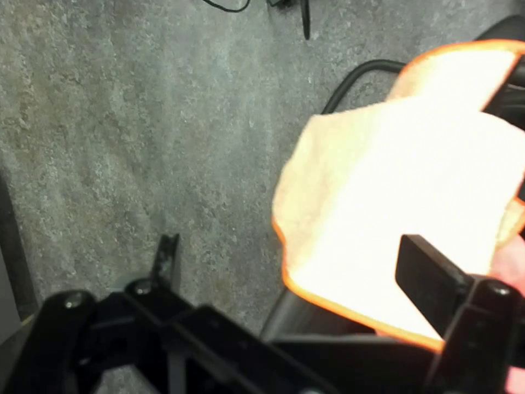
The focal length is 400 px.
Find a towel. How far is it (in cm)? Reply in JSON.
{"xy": [402, 181], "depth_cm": 24.2}
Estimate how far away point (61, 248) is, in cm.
155.7
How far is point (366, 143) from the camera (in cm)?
25.0
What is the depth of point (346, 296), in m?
0.249
